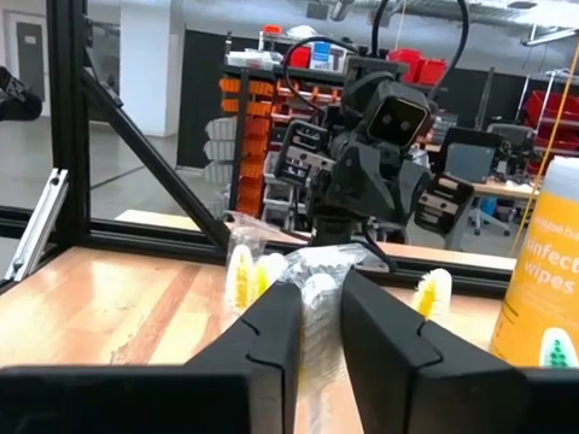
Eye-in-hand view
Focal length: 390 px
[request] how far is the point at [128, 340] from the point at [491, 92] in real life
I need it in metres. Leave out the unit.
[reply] 4.879
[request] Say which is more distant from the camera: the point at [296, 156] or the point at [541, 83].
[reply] point at [541, 83]
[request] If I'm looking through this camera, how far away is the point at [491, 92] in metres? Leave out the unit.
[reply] 4.342
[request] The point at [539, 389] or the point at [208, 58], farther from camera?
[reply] point at [208, 58]
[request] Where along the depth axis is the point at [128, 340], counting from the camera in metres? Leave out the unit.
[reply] 0.351
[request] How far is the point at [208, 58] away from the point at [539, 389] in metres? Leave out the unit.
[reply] 4.169
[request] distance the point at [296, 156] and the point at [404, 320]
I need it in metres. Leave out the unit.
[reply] 0.296
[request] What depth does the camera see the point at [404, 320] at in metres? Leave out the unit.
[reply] 0.074
